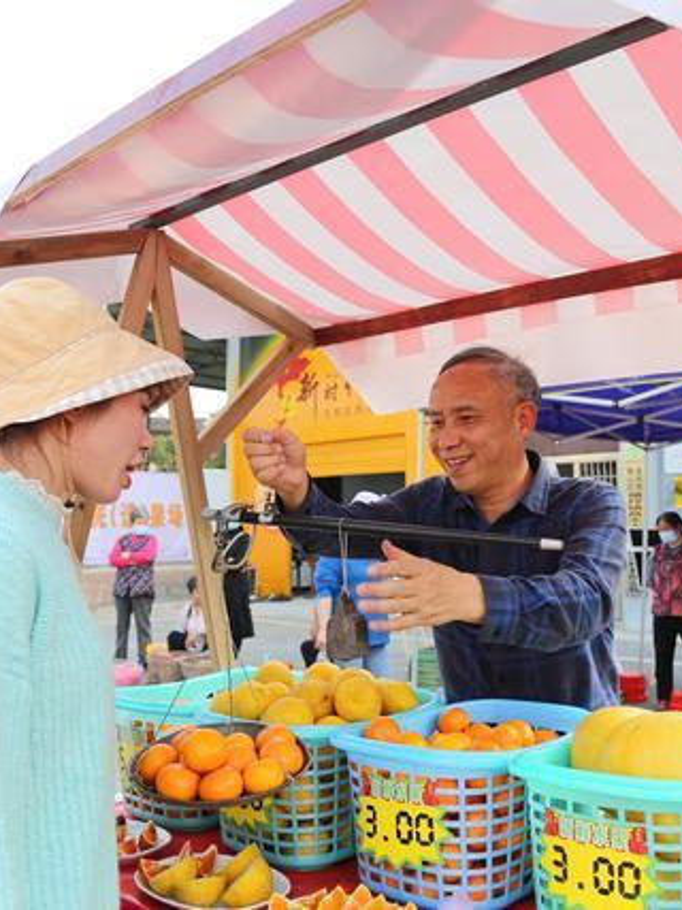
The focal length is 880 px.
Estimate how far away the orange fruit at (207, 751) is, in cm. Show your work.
Edges: (180, 755), (228, 755)
Actual size ~ 9.4 cm
Size in the image = 228 - 180 = 48 px
Distance from the camera = focal length * actual size / size in the image = 880 * 9.4 / 48 = 172.3 cm
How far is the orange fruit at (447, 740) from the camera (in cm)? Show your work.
Edges: (427, 740), (473, 740)
Actual size ~ 8.4 cm
Size in the image = 473 - 427 = 46 px
Distance from the camera = focal length * actual size / size in the image = 880 * 8.4 / 46 = 160.7 cm
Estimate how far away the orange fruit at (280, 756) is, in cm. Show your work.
Edges: (260, 756), (304, 756)
Actual size ~ 8.6 cm
Size in the image = 304 - 260 = 44 px
Distance from the camera = focal length * actual size / size in the image = 880 * 8.6 / 44 = 172.0 cm
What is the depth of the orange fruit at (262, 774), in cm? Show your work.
Edges: (242, 776), (287, 776)
Actual size ~ 8.4 cm
Size in the image = 287 - 242 = 45 px
Distance from the camera = focal length * actual size / size in the image = 880 * 8.4 / 45 = 164.3 cm
